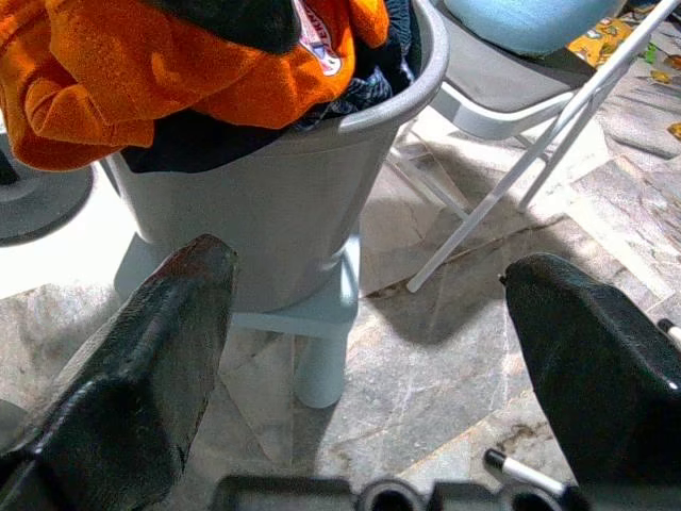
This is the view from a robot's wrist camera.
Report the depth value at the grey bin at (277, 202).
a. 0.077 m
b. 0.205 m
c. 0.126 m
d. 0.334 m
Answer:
d. 0.334 m
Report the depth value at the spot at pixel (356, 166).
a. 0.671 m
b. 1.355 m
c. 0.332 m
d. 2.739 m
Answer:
c. 0.332 m
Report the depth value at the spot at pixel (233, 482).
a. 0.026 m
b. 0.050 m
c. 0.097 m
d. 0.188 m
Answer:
b. 0.050 m
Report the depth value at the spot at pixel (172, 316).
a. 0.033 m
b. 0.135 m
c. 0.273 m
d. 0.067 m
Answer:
d. 0.067 m
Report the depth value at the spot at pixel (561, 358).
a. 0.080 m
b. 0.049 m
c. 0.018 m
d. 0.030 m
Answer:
a. 0.080 m
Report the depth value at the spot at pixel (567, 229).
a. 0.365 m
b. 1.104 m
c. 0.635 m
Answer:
b. 1.104 m
